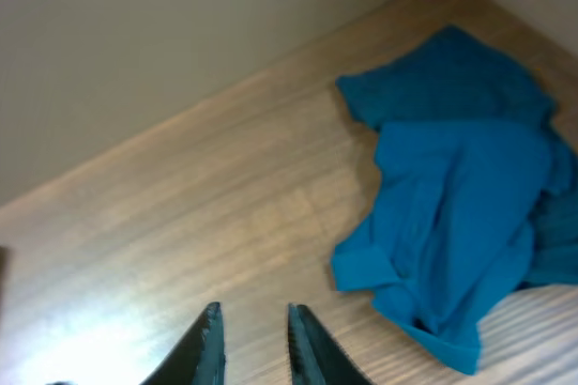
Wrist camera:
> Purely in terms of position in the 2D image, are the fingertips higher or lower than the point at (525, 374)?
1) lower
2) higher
2)
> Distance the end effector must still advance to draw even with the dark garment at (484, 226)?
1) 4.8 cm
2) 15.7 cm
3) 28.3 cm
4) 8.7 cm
3)
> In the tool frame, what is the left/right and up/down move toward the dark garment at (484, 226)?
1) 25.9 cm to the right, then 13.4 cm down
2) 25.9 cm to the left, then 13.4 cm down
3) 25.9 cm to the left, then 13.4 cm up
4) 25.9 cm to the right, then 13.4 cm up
1)
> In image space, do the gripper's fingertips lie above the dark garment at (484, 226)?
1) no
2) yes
1)
